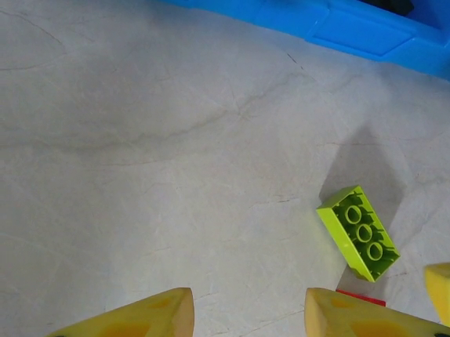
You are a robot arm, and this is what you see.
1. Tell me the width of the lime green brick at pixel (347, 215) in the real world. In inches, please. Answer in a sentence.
A gripper closing on the lime green brick at pixel (347, 215) needs an opening of about 1.4 in.
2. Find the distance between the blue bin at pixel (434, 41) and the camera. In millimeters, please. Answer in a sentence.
The blue bin at pixel (434, 41) appears at a camera distance of 222 mm.
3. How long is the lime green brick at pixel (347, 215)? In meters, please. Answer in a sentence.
Measured end to end, the lime green brick at pixel (347, 215) is approximately 0.066 m.
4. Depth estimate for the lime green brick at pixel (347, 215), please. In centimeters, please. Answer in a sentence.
In camera coordinates, the lime green brick at pixel (347, 215) has a depth of 22.9 cm.
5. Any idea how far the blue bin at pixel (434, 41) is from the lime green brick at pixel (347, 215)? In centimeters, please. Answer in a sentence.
The 3D distance between the blue bin at pixel (434, 41) and the lime green brick at pixel (347, 215) comes to 14.2 cm.
